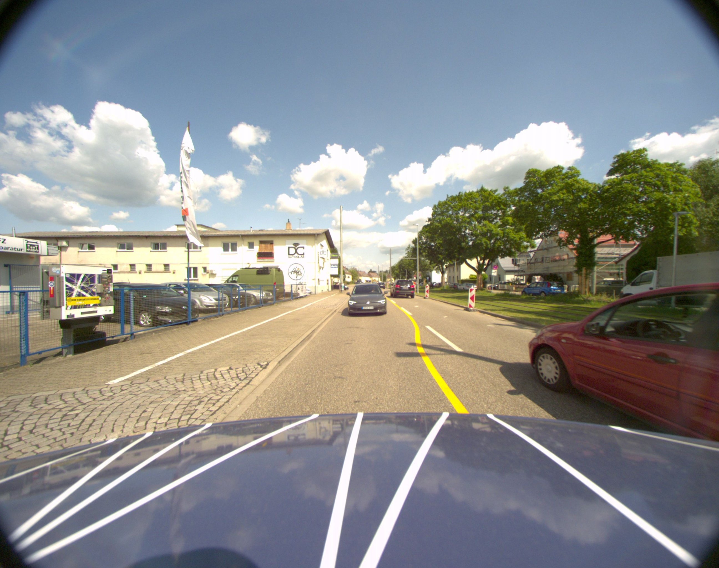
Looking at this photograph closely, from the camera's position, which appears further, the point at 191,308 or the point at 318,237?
the point at 318,237

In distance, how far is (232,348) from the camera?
247 inches

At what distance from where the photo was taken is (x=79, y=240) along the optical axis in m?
30.9

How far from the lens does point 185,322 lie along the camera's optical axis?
8.89 meters

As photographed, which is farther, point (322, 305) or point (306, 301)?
point (306, 301)

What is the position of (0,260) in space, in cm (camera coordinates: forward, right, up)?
(1054, -1503, 109)

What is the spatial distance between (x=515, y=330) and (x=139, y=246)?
3959 cm

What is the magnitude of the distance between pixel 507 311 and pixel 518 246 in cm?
2302

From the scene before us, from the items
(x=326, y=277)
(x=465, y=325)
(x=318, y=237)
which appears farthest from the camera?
(x=326, y=277)

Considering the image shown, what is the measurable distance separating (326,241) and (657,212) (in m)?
30.9

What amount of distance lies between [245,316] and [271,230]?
26168 mm

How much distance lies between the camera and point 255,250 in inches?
1194

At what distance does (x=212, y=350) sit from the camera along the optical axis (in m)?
6.05

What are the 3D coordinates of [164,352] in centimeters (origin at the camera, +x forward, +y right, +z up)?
(570, -444, -149)

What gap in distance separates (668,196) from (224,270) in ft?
126

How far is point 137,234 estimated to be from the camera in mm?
30961

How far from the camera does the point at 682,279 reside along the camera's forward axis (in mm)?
12251

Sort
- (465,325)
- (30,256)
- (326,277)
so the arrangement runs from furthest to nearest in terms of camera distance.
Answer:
(326,277) → (30,256) → (465,325)

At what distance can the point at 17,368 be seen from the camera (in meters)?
4.25

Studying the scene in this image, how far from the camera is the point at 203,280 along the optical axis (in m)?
30.6

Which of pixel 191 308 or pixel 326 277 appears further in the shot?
pixel 326 277

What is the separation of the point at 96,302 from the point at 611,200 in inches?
1031

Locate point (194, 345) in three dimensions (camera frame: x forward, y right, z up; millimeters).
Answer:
(6503, -4280, -1499)
